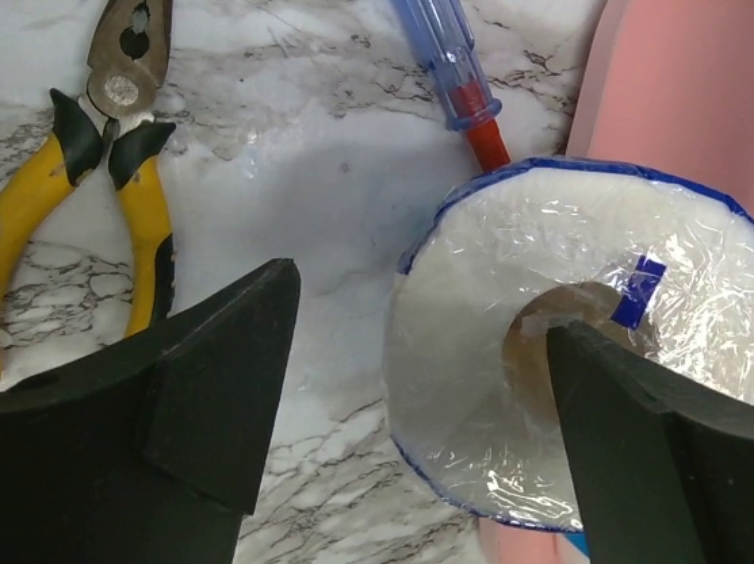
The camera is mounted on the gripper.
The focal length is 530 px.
Input: Would it be accurate to say the marble located at (312, 153) is farther from the camera than the white roll located at (639, 252)?
Output: Yes.
Input: Which would be the incorrect pick if the instruction was 'take the one on the left in this view', the marble located at (312, 153) or the white roll located at (639, 252)?
Output: The white roll.
Input: Someone behind the camera has a finger on the marble located at (312, 153). Should I tell them to slide it right or left to reach the white roll located at (639, 252)?
Output: Right.
